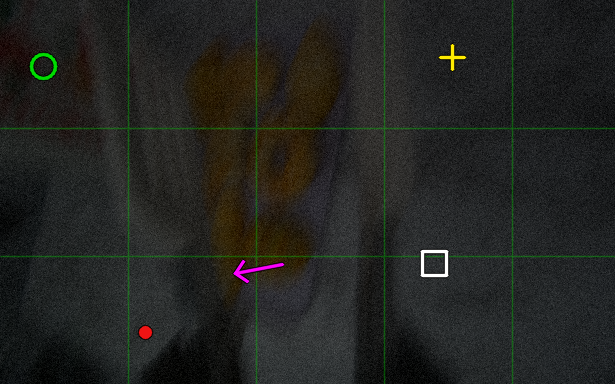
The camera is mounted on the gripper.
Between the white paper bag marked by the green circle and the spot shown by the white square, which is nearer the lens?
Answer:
the spot shown by the white square
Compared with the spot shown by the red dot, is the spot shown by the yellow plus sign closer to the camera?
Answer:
yep
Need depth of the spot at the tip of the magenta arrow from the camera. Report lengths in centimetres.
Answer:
about 27.8 cm
